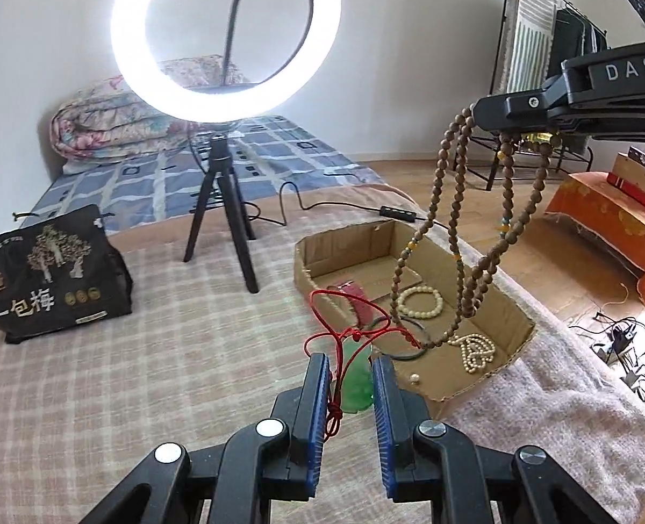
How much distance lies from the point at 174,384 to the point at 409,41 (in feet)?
6.62

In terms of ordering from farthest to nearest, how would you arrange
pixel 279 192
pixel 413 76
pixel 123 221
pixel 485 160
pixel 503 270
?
pixel 485 160
pixel 413 76
pixel 503 270
pixel 279 192
pixel 123 221

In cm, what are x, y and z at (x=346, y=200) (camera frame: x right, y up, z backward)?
(4.8, 12.4, -65.8)

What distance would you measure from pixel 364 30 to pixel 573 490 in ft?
6.39

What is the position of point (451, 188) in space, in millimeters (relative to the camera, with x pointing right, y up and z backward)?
(706, 415, -1701)

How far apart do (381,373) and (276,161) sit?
882 millimetres

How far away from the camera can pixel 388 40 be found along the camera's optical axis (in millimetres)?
1546

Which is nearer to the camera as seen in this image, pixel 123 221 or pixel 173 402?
pixel 173 402

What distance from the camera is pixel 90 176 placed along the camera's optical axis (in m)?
0.86

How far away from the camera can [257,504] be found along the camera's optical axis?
0.05 meters

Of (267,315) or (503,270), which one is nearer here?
(267,315)

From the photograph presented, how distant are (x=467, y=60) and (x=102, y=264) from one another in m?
2.30

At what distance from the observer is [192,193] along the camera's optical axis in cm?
72.6

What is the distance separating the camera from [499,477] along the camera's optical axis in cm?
5.7

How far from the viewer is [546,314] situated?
0.40 meters

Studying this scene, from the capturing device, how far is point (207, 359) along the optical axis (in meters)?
0.33

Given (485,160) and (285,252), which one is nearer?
(285,252)

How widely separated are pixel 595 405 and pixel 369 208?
508mm

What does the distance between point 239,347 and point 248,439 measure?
28.6cm

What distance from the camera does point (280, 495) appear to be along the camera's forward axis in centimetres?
6.3

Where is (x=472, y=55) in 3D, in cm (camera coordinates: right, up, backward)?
(97.0, 141.4, -174.0)

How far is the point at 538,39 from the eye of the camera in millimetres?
1375

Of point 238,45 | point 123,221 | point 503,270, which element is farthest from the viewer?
point 238,45
